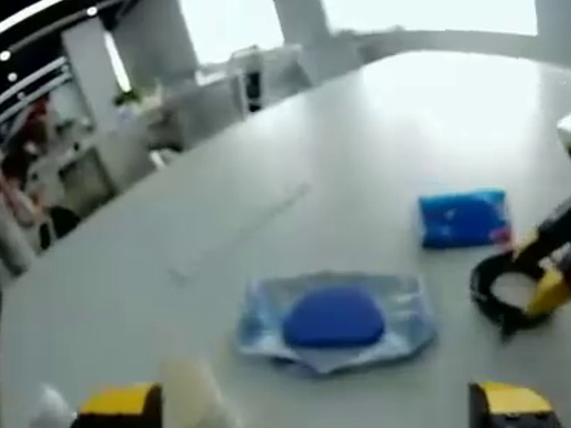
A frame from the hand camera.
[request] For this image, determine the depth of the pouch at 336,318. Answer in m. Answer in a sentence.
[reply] It's roughly 0.33 metres from the lens.
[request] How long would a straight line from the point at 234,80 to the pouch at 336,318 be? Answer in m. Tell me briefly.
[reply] Straight line: 1.71 metres.
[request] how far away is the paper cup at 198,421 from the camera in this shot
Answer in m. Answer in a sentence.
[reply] That's 0.20 metres.
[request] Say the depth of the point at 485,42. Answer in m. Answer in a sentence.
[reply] It's 1.68 metres away.
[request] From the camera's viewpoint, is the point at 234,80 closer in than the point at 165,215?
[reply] no
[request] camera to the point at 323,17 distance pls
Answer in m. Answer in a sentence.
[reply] It's 2.48 metres away.
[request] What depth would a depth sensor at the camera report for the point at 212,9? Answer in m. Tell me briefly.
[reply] Close to 3.31 metres.
